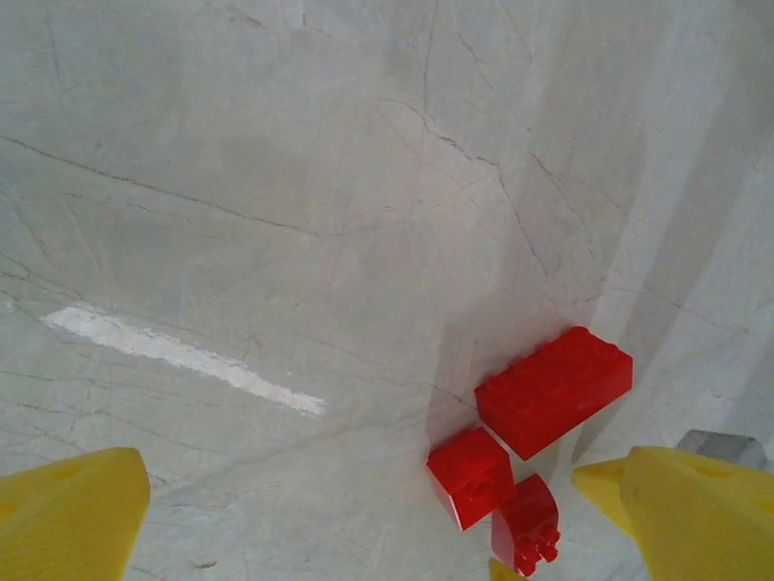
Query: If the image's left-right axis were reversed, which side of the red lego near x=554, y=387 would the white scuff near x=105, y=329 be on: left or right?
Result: right
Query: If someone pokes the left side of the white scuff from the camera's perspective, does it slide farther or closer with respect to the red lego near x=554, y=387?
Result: closer
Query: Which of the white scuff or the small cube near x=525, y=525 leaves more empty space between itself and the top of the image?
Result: the small cube
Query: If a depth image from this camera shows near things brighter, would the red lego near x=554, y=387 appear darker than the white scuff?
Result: yes
